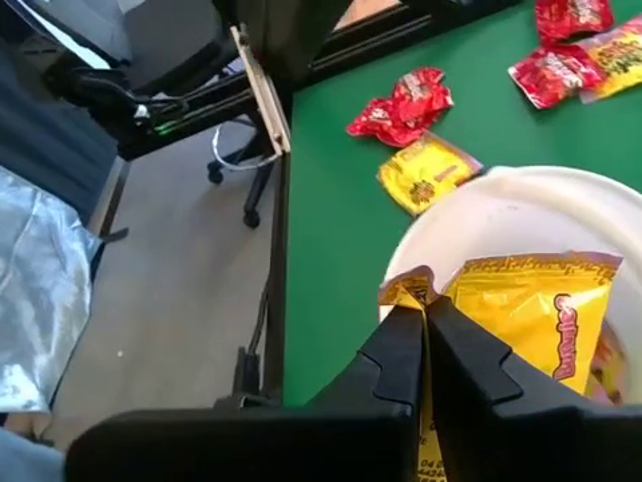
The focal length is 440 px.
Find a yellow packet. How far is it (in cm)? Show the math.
Position in the image: (428, 168)
Edges: (391, 195), (456, 149)
Span in pixels = sqrt((456 - 391)^2 + (195 - 149)^2) = 80 px
Actual span: about 7.6 cm
Distance = focal length * actual span / span in pixels = 440 * 7.6 / 80 = 41.8 cm
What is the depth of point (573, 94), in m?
0.398
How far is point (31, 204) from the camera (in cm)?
183.0
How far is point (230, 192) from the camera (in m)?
1.858
